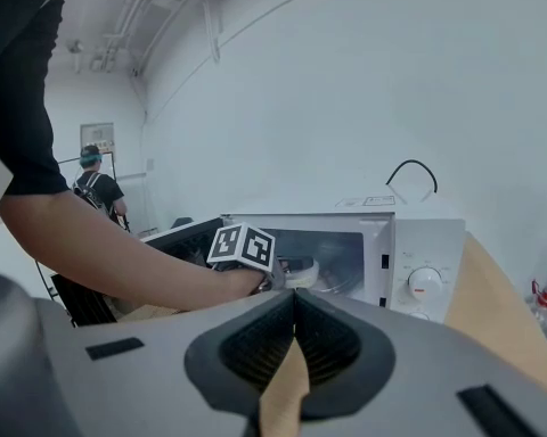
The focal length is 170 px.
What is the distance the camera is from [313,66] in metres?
0.608

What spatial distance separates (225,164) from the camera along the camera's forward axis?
112.5 centimetres

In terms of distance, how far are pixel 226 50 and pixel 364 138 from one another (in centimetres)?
111.6

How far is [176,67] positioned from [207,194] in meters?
1.348

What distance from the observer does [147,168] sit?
204.0cm

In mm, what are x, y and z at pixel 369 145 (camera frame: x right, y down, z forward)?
(389, -299, 593)

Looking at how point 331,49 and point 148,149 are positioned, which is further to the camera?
point 148,149

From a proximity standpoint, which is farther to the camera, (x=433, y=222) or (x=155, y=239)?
(x=155, y=239)

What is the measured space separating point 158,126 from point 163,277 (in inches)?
85.49

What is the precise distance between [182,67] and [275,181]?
4.839ft

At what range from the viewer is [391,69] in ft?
1.429

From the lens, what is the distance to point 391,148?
54.6 centimetres

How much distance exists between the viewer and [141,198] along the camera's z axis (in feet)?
6.613

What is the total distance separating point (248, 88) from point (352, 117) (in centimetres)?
63.9

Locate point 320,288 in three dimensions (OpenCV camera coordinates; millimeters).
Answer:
(99, 154, 353)

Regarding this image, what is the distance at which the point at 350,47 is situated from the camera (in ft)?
1.598

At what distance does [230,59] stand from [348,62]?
2.592 ft

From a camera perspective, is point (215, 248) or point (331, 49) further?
point (331, 49)

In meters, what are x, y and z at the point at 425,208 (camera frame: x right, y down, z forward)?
(0.187, -0.008, 0.164)

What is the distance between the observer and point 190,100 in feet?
3.909

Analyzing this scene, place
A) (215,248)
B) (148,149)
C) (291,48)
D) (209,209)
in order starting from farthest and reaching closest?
(148,149), (209,209), (291,48), (215,248)

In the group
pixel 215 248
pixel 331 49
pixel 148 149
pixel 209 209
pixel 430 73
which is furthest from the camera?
pixel 148 149

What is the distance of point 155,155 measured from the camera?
5.996ft
